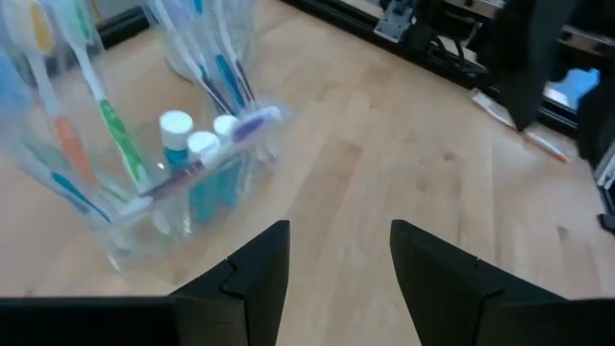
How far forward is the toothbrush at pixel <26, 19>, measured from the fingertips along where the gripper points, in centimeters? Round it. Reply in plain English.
The approach depth from the fingertips to the toothbrush at pixel <26, 19> is about 8 centimeters.
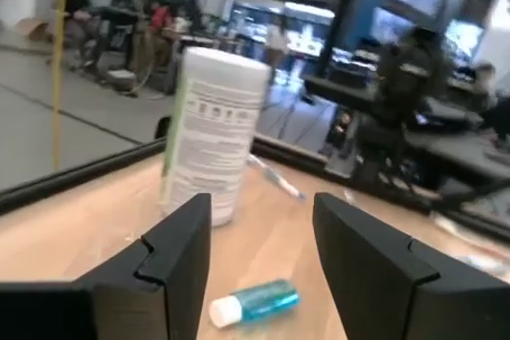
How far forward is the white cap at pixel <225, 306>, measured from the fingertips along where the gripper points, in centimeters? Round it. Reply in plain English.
The approach depth from the fingertips to the white cap at pixel <225, 306> is about 15 centimeters.
